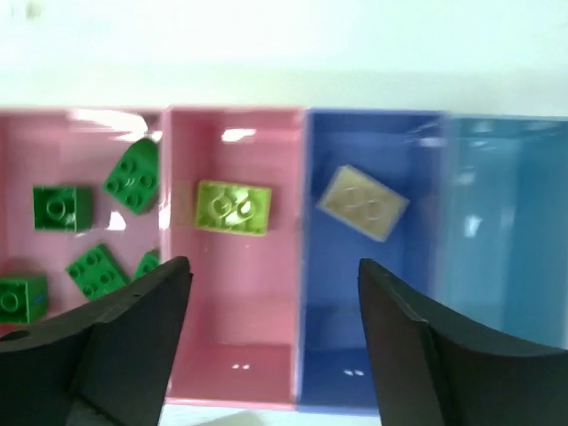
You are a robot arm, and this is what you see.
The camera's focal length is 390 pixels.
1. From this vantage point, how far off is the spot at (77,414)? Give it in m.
0.073 m
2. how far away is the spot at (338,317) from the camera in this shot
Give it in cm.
28.1 cm
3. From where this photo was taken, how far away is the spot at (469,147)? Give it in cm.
26.5 cm
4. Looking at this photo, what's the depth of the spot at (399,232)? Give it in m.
0.273 m
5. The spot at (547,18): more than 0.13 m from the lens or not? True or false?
true
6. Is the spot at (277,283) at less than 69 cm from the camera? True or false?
true
